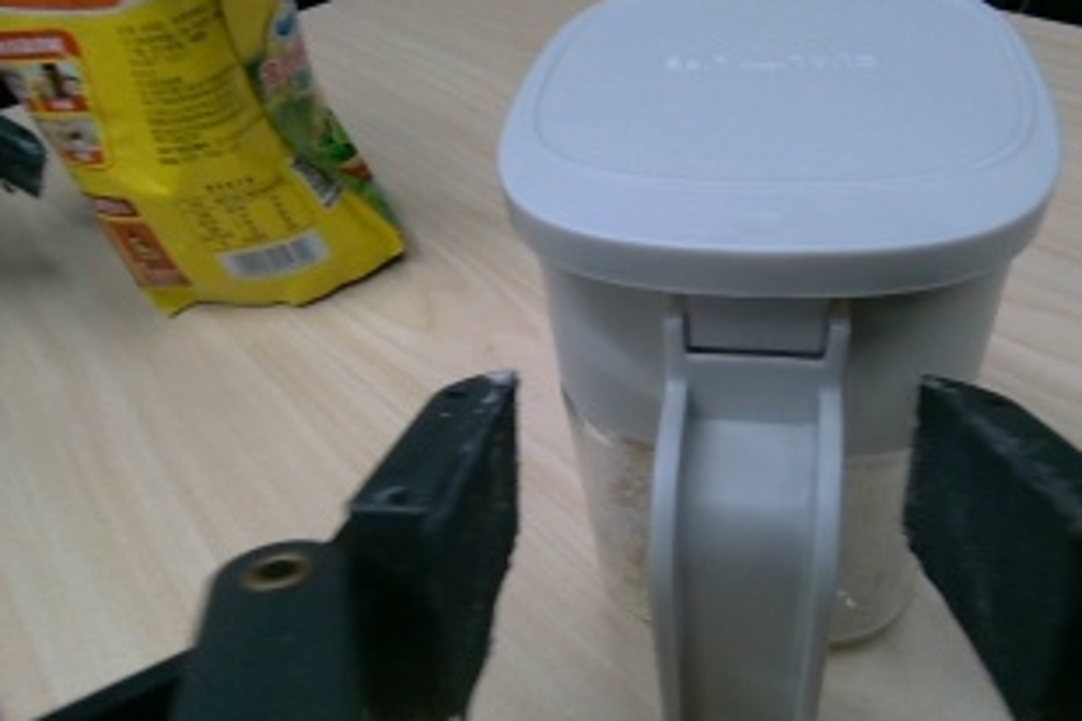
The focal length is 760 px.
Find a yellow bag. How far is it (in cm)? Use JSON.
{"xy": [141, 43], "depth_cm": 20.8}
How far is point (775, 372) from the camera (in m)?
0.092
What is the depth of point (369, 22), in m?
0.479
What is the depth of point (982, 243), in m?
0.095
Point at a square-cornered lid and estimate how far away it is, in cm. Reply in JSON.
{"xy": [782, 134], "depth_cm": 11.0}
